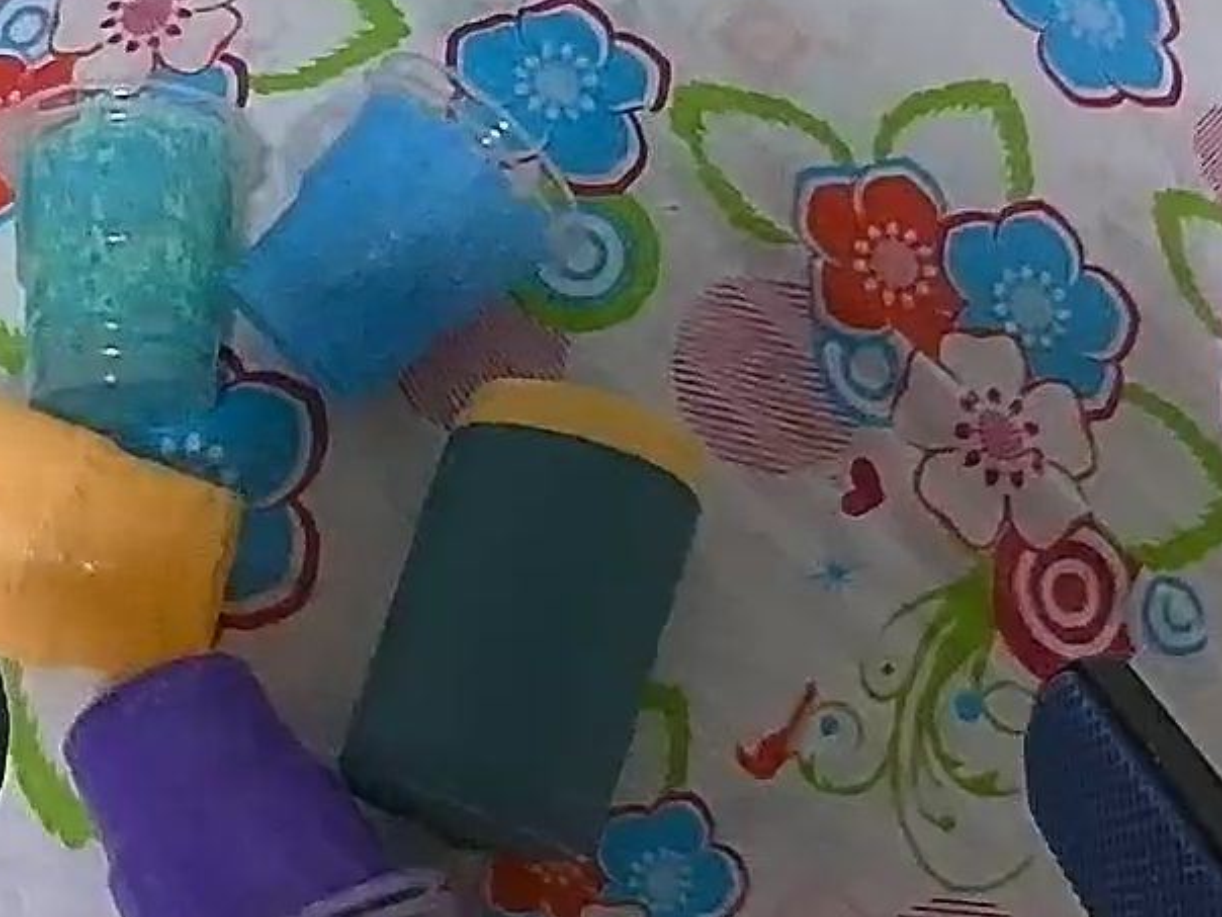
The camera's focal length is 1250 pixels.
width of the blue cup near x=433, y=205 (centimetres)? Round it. about 6 centimetres
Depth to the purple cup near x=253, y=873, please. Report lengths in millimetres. about 237 millimetres
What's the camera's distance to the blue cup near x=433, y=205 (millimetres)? about 322 millimetres
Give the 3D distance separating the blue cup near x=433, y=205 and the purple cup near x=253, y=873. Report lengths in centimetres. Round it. about 17 centimetres
